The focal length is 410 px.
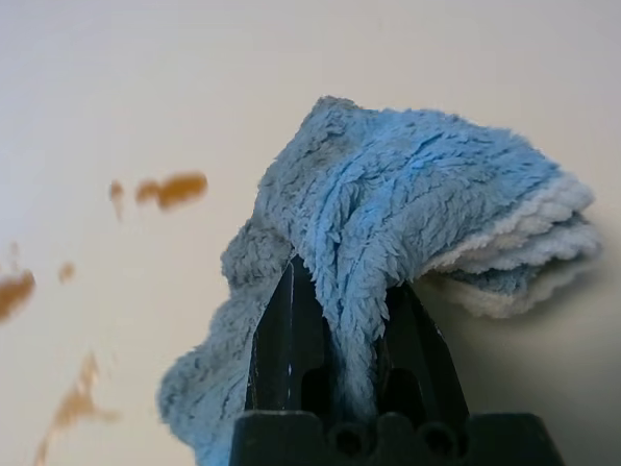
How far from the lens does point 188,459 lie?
0.519ft

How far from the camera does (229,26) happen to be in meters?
0.32

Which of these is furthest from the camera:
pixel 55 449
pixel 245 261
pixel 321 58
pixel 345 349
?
pixel 321 58

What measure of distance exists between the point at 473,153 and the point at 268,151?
14.9 cm

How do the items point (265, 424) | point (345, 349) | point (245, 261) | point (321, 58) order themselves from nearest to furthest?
point (265, 424), point (345, 349), point (245, 261), point (321, 58)

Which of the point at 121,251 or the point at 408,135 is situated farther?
the point at 121,251

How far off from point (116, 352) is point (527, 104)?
0.23m

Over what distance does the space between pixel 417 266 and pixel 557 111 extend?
0.434 ft

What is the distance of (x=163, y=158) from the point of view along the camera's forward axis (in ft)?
0.88

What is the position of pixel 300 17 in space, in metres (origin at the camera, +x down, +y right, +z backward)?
(-0.155, -0.007, -0.293)

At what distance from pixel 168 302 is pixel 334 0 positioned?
0.763 feet

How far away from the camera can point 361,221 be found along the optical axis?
0.10m

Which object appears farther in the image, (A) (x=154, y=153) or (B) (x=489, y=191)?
(A) (x=154, y=153)

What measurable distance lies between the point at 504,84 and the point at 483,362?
0.430 ft

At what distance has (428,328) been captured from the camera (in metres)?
0.09

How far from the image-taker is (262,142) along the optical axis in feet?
0.78

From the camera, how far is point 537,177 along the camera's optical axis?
100 millimetres

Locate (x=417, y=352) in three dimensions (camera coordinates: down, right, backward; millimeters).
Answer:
(23, 21, -80)

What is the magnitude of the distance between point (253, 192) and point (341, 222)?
12.9cm

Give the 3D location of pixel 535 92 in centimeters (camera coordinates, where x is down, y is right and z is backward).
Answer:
(-6.5, 10.3, -18.8)

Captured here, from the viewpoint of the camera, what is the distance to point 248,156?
237mm

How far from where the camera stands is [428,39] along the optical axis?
232 mm

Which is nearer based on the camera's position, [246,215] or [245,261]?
[245,261]
